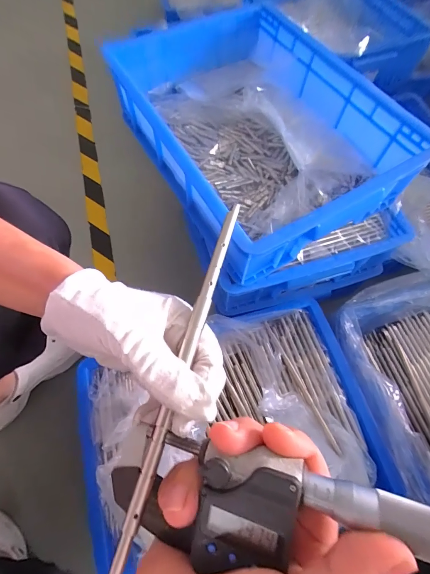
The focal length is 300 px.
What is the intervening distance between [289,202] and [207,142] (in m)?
0.175

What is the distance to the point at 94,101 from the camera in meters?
0.950

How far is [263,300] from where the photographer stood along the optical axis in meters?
0.520

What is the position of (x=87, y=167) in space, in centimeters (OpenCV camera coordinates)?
(-33.3, -31.2, 78.0)

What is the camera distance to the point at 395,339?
0.557 meters

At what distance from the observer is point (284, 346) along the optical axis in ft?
1.663

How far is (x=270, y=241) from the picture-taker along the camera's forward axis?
328 mm

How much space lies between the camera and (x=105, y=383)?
0.465 m

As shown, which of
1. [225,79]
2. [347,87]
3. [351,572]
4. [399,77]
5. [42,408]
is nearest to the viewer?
[351,572]

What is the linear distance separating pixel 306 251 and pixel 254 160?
0.538ft

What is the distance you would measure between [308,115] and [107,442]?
1.872ft

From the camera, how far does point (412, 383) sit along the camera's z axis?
20.96 inches

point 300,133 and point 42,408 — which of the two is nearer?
point 300,133

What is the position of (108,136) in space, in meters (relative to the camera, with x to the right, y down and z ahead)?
(-0.367, -0.513, 1.023)

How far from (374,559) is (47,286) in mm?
214

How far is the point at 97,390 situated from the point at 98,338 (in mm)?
341

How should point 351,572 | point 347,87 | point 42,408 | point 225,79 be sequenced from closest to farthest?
point 351,572
point 347,87
point 225,79
point 42,408

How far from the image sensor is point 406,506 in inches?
4.93

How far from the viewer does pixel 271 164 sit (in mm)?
475

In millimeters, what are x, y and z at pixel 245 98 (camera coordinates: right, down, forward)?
(48, -298, 479)

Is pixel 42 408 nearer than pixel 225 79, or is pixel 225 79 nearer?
pixel 225 79

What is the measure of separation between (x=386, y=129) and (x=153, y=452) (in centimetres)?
48.1

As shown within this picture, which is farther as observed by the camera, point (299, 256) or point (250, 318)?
point (250, 318)
